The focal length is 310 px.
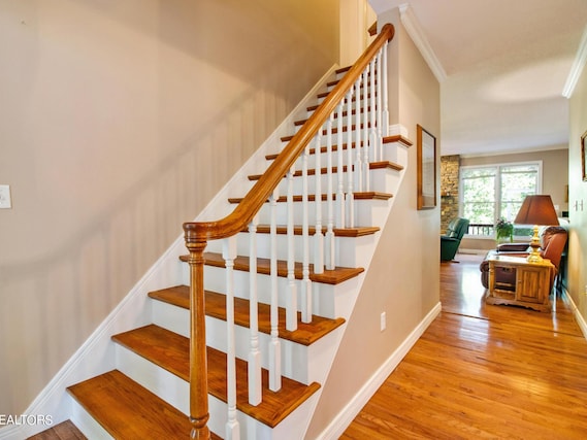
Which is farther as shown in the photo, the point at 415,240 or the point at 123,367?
the point at 415,240

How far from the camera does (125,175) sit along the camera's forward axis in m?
1.86

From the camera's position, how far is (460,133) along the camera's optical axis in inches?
228

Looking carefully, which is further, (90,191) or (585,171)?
(585,171)

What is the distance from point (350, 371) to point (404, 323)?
92 cm

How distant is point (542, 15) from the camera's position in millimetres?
2197

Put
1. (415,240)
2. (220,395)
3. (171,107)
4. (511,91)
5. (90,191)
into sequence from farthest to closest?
(511,91)
(415,240)
(171,107)
(90,191)
(220,395)

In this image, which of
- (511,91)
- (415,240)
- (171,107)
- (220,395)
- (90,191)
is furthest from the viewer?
(511,91)

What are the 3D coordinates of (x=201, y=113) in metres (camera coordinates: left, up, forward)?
(0.67, 0.78, 2.26)

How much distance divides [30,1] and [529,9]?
2975 mm

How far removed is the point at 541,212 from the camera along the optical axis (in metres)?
3.37

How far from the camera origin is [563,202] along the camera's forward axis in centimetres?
705

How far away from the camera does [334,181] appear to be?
210cm

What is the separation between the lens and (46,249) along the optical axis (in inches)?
61.6

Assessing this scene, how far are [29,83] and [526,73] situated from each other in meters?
4.10

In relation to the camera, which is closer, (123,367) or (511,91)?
(123,367)

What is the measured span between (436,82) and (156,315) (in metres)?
3.16

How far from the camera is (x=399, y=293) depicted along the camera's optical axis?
2.25 metres

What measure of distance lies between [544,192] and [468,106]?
4.59 m

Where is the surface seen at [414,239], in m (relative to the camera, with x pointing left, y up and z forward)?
(-0.97, -0.16, 2.50)

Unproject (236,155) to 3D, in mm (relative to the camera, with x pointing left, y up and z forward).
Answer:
(466, 533, 2533)

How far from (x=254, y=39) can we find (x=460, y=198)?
7.26 m

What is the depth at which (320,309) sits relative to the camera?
152 cm
